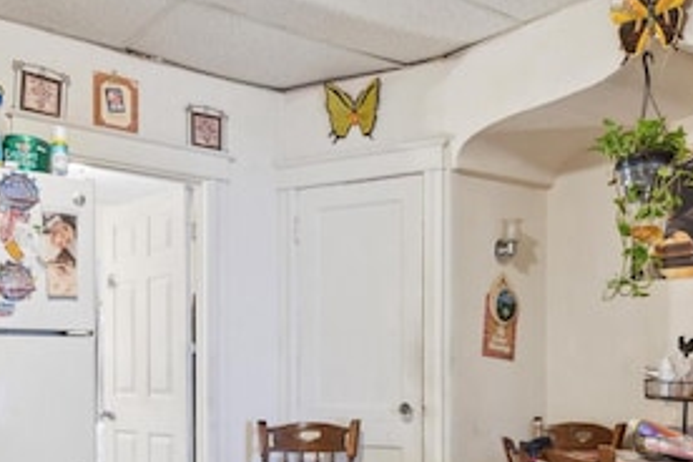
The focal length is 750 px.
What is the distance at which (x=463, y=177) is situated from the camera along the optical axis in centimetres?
357

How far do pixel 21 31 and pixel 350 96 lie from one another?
1.46 m

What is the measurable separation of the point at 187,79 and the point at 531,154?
1647 millimetres

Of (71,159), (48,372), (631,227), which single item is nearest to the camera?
(48,372)

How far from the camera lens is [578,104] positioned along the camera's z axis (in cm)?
318

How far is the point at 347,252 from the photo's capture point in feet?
12.1

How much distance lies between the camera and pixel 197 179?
3.62m

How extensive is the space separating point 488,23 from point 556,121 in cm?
51

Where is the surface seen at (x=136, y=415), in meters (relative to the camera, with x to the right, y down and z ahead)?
(-1.11, 0.98, 3.88)

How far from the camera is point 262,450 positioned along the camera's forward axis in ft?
10.9

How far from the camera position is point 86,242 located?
2.44m

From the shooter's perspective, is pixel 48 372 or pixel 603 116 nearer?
pixel 48 372

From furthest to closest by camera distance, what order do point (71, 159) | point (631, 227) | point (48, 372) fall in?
1. point (71, 159)
2. point (631, 227)
3. point (48, 372)

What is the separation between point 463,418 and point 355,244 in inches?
38.3

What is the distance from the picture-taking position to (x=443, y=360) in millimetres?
3387

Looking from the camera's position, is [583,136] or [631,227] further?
[583,136]

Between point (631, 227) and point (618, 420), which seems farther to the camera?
point (618, 420)

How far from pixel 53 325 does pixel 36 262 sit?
0.20 metres

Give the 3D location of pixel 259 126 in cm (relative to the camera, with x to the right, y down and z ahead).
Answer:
(-43, -49, 387)

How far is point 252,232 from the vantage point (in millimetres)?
3766

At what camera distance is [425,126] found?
3587mm

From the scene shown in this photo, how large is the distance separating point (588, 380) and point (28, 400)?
2.54m

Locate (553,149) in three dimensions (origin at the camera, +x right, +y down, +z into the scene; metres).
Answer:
(0.99, -0.37, 3.71)
